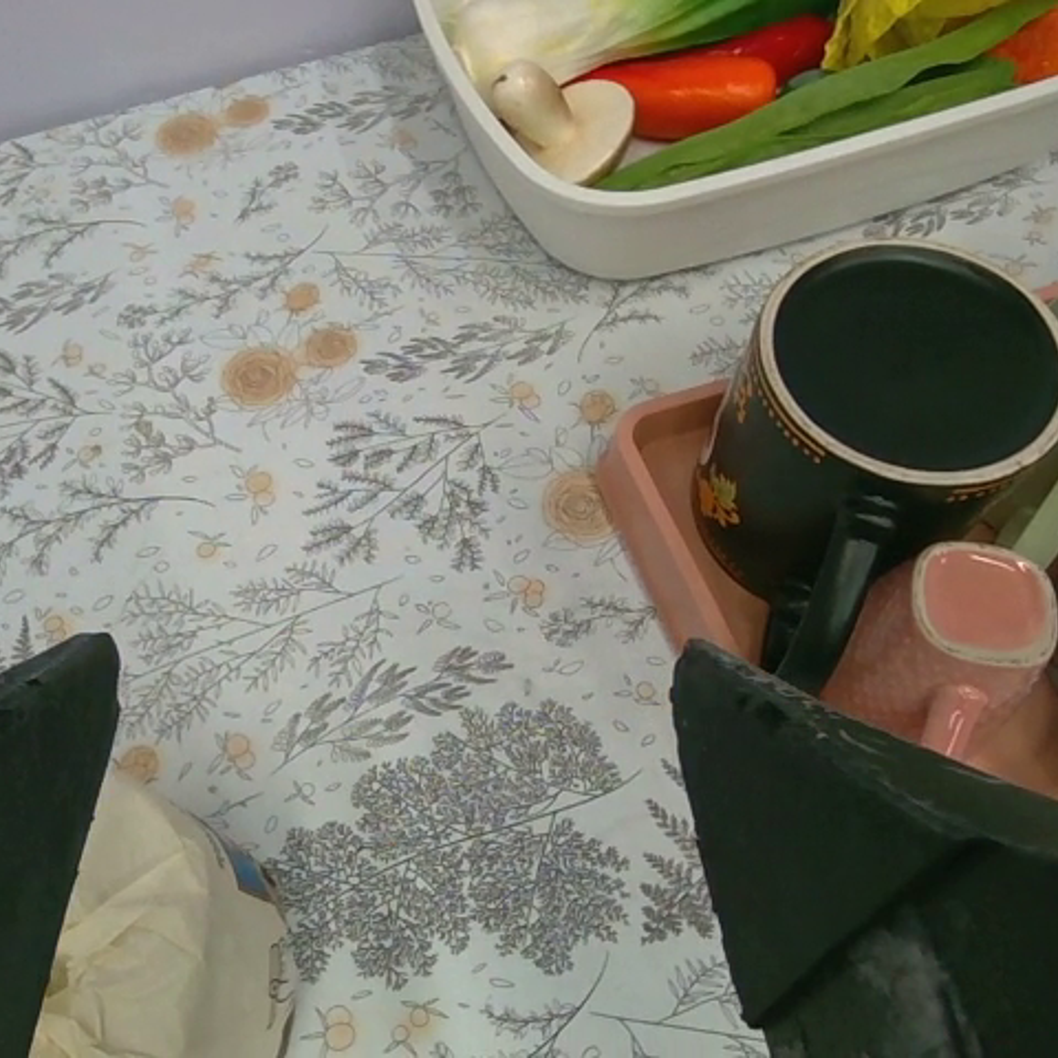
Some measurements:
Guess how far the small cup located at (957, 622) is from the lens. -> Approximately 11.6 in.
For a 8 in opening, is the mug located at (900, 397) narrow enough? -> Yep.
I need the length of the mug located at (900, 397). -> Approximately 5.7 in.
